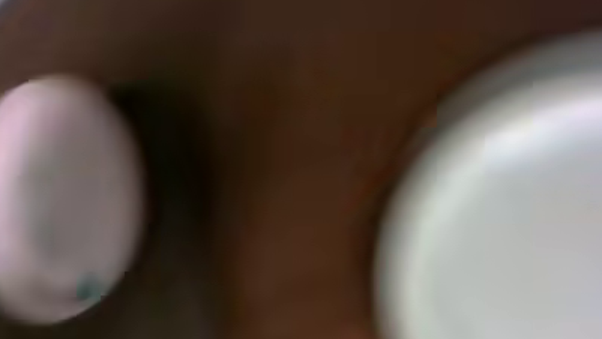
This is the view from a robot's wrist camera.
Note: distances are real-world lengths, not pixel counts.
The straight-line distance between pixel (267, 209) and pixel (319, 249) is 4.3 centimeters.
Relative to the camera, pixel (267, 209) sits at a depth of 31.1 centimeters.
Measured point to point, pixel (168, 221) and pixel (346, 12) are 18.2 centimeters apart.
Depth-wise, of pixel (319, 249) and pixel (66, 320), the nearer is pixel (319, 249).
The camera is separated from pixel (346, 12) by 31.3 centimeters.
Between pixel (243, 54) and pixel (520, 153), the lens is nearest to pixel (520, 153).
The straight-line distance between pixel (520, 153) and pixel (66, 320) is 33.9 centimeters.
